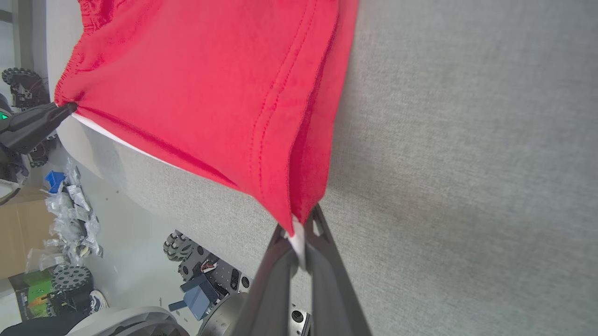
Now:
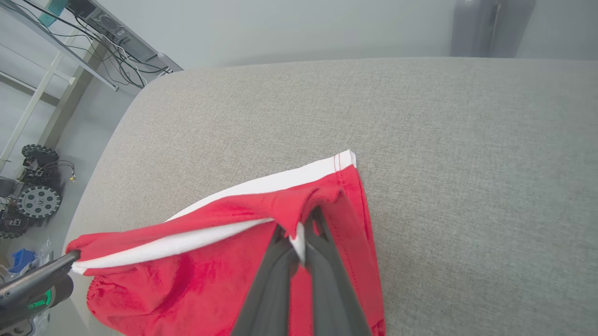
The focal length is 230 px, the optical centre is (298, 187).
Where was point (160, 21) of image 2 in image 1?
out of view
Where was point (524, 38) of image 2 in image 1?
out of view
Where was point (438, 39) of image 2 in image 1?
out of view
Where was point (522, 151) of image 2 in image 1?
out of view
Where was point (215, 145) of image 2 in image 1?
out of view
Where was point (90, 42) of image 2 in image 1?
out of view
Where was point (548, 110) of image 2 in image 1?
out of view
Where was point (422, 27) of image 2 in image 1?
out of view
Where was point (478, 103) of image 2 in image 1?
out of view
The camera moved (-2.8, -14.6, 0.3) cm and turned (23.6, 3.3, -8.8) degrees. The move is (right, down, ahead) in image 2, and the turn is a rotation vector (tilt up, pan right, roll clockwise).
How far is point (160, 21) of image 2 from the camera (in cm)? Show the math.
Same point in image 1: out of view, so can't triangulate
Depth ≈ 68.0 cm
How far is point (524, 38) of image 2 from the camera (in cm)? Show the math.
Same point in image 1: out of view, so can't triangulate
Depth ≈ 38.3 cm
